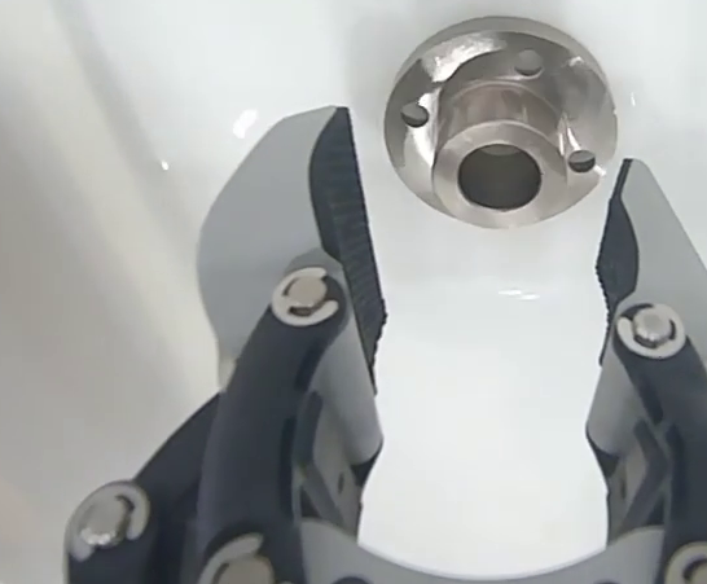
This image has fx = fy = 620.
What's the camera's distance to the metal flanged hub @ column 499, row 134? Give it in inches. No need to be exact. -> It's 5 in away.
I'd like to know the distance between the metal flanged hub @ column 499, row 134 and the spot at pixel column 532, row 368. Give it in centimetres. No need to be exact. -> Somewhere around 11 cm.
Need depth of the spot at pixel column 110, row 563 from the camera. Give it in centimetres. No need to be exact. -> Maybe 8 cm.
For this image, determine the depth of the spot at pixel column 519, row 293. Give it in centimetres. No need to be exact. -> Roughly 19 cm from the viewpoint.
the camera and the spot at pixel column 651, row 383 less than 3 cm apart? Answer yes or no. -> No.
